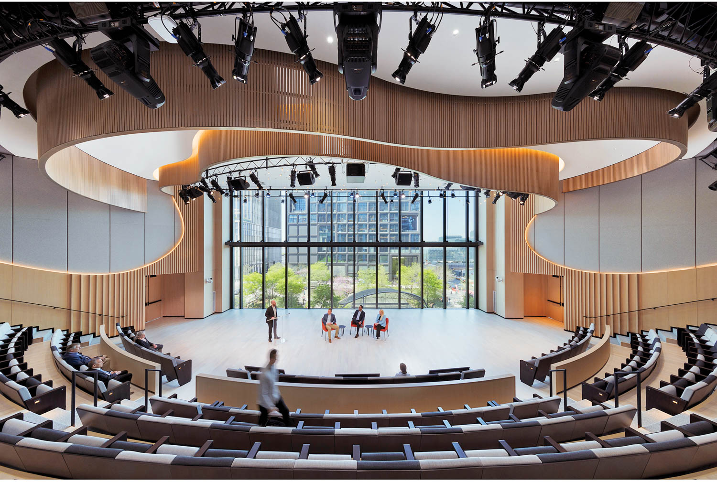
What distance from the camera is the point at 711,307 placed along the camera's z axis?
833 cm

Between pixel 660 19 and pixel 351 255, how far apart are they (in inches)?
484

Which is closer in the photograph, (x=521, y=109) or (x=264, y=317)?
(x=521, y=109)

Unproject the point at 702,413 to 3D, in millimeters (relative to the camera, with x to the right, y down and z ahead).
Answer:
(5065, 2541, 4477)

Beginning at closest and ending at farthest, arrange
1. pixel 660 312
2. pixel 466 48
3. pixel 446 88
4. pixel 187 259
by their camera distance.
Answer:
pixel 466 48, pixel 446 88, pixel 660 312, pixel 187 259

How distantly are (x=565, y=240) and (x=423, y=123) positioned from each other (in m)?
9.18

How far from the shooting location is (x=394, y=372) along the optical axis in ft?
22.7

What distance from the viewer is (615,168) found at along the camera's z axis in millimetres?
8742

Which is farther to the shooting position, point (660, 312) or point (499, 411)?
point (660, 312)

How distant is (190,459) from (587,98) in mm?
6831

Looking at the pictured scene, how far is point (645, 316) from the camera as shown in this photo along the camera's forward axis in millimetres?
9312

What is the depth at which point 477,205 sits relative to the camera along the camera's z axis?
14.3 m

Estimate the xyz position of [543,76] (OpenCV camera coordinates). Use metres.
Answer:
(2.75, -2.44, 4.51)

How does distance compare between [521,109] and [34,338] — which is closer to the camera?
[521,109]

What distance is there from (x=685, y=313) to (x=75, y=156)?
16.6 meters

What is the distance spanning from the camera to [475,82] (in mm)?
4703

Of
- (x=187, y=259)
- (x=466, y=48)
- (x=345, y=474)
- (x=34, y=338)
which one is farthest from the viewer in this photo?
(x=187, y=259)

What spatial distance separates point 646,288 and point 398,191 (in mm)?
9293

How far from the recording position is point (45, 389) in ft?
14.7

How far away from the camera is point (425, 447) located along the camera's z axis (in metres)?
3.20

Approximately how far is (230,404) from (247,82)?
15.9ft

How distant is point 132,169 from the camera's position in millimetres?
9234

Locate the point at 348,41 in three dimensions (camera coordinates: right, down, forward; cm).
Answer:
(-10, -188, 286)
